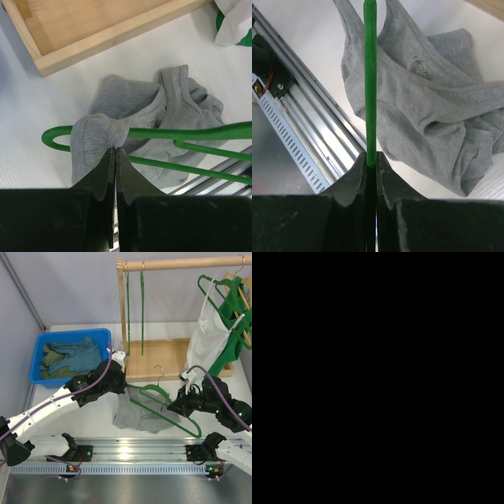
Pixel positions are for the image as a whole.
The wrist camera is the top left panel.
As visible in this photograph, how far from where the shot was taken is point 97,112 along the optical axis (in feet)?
1.126

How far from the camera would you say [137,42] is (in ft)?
1.209

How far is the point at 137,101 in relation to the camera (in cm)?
34.0

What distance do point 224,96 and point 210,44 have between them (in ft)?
0.348

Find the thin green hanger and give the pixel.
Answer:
(191,132)

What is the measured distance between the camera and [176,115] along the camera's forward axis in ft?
1.078

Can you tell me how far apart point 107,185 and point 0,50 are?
0.331 meters

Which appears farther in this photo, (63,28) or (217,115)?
(217,115)

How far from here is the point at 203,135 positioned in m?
0.165

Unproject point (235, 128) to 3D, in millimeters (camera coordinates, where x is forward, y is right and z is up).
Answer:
(154, 80, -1)

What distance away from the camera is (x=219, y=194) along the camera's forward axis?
0.112 feet

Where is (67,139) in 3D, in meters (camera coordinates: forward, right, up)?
(0.337, -0.099, -0.023)

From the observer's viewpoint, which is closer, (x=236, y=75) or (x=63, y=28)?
(x=63, y=28)

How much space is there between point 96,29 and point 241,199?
0.364m

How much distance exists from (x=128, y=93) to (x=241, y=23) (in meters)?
0.221

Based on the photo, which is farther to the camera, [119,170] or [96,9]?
[96,9]

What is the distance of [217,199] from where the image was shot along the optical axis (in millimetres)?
33

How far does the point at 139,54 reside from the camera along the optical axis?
37.0cm
